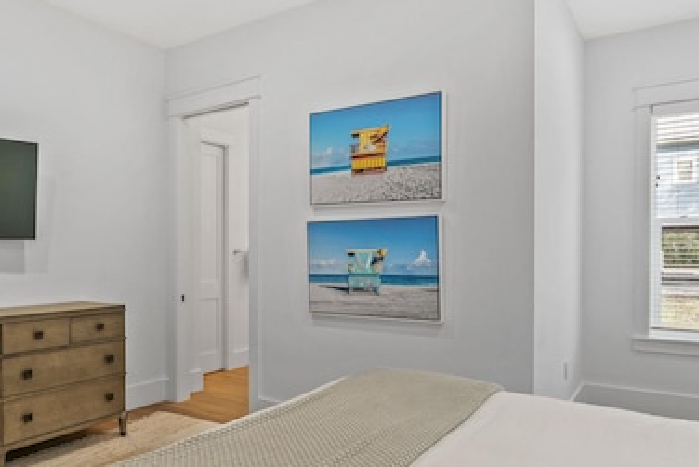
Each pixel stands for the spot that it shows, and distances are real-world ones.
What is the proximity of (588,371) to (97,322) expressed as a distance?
361cm

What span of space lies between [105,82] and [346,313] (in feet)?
7.98

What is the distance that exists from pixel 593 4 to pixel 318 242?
2407 millimetres

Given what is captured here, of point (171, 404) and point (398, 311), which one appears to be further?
point (171, 404)

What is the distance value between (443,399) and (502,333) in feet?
3.77

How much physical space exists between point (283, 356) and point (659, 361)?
8.83 ft

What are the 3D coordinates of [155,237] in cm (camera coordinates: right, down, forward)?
(-157, 3, 408)

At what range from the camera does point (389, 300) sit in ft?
10.5

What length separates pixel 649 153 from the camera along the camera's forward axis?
4.16m

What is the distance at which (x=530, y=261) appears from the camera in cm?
283

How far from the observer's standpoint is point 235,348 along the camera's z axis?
5.36 m

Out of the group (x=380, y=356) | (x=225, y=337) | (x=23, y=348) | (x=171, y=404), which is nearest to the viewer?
(x=23, y=348)

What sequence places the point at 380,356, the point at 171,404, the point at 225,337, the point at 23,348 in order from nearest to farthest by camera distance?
the point at 23,348
the point at 380,356
the point at 171,404
the point at 225,337

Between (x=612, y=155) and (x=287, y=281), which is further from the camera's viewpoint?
(x=612, y=155)

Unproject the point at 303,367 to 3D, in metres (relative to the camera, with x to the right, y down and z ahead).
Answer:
(-0.32, 0.90, 3.48)

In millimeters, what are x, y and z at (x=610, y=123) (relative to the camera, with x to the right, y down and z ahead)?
(1923, -810, 4291)

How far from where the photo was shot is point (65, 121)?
3.48 m

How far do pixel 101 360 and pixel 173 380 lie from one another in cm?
101

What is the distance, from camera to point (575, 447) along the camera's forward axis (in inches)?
56.6

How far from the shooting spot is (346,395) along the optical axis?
1.80m

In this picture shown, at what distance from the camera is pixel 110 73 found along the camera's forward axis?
379cm

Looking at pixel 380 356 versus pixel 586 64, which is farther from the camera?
pixel 586 64

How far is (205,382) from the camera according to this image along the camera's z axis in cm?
470
